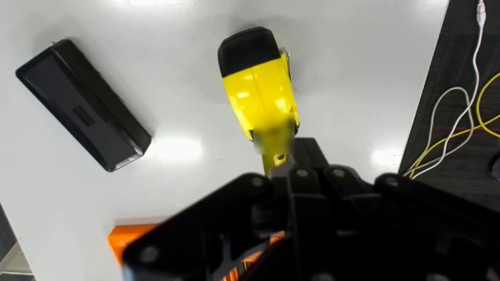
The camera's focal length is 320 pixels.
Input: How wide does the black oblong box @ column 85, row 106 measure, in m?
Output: In reality, the black oblong box @ column 85, row 106 is 0.053 m wide.
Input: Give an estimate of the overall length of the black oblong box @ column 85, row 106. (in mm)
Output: End to end, the black oblong box @ column 85, row 106 spans about 118 mm.
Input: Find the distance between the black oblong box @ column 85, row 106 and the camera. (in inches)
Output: The black oblong box @ column 85, row 106 has a depth from the camera of 11.0 in.
